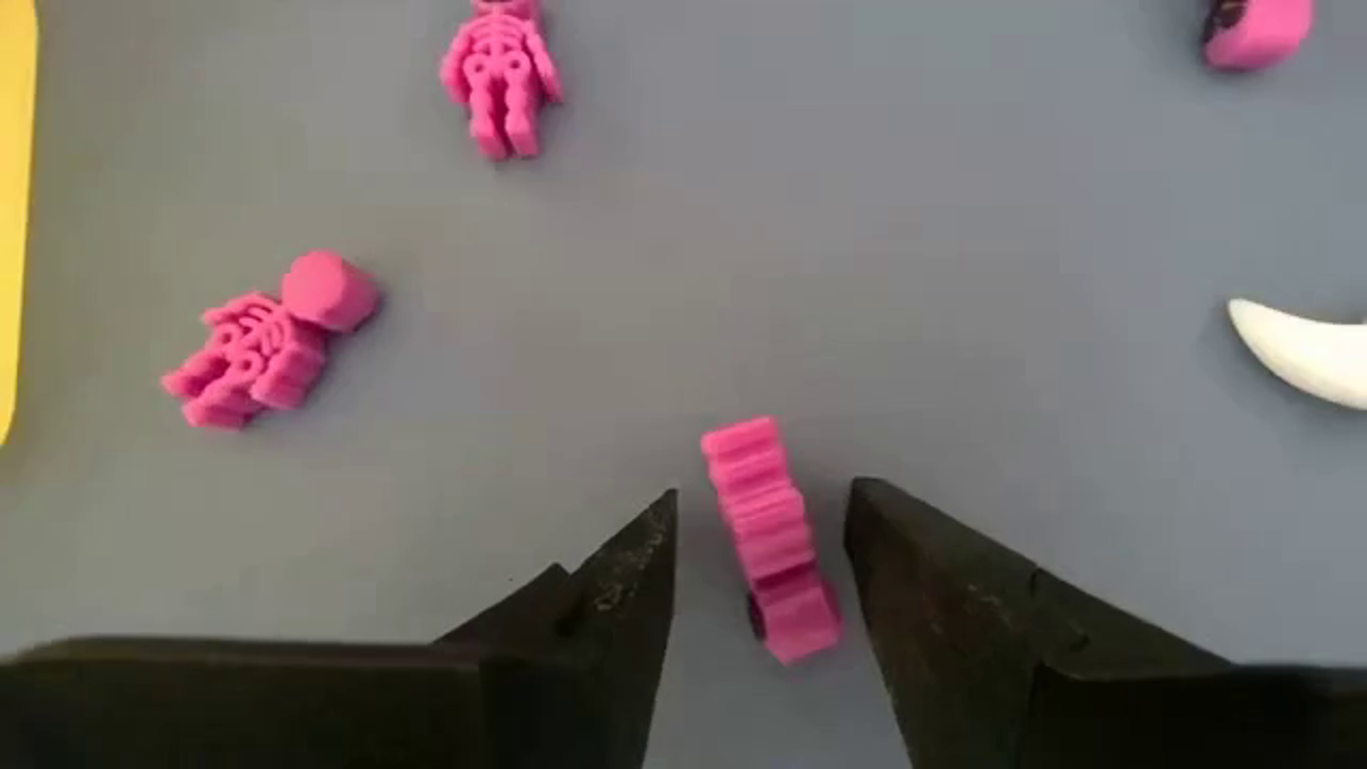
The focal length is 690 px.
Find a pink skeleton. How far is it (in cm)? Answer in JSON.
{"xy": [500, 77], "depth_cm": 11.5}
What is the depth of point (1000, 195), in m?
0.117
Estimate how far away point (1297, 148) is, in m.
0.116
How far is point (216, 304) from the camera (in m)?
0.122
